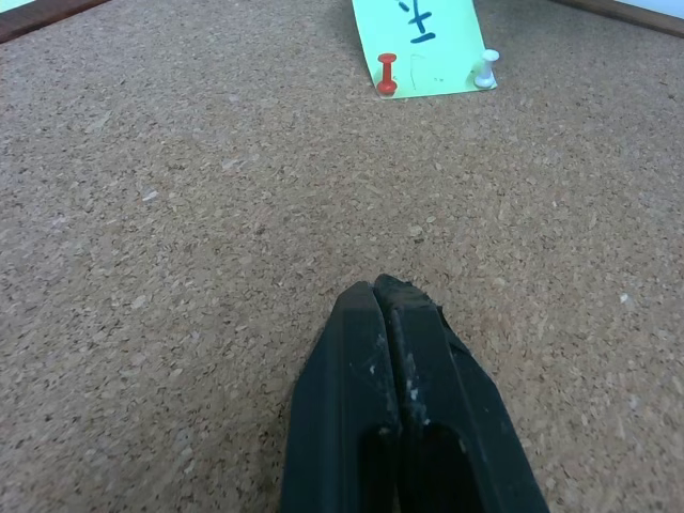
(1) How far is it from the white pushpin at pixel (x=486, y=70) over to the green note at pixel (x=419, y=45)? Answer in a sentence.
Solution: The segment joining the white pushpin at pixel (x=486, y=70) and the green note at pixel (x=419, y=45) has a length of 3.1 cm.
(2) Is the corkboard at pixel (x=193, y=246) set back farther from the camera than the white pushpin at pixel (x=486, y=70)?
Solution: no
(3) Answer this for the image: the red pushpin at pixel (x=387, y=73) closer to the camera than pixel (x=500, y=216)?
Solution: no
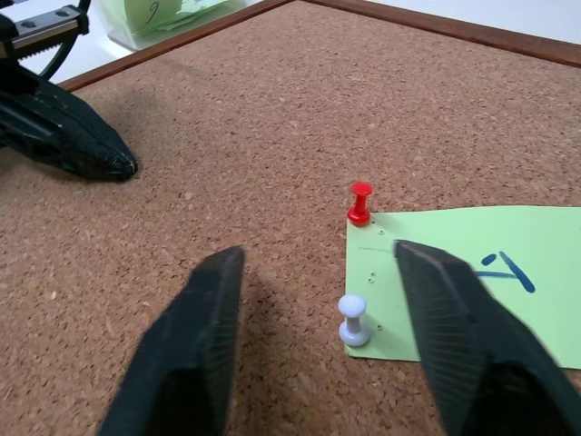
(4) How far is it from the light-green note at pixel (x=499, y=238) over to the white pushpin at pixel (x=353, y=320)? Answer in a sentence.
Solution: The segment joining the light-green note at pixel (x=499, y=238) and the white pushpin at pixel (x=353, y=320) has a length of 5.6 cm.
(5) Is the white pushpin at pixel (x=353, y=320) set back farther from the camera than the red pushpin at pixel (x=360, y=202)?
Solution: no
